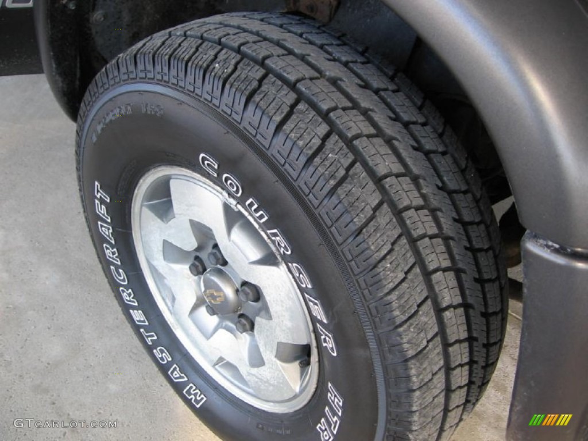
The actual length of the wheel center cap is close to 0.07m.
The span of the silver wheel rim along its longest direction is 0.40m.
The distance from the camera to the wheel center cap is 1.37m.
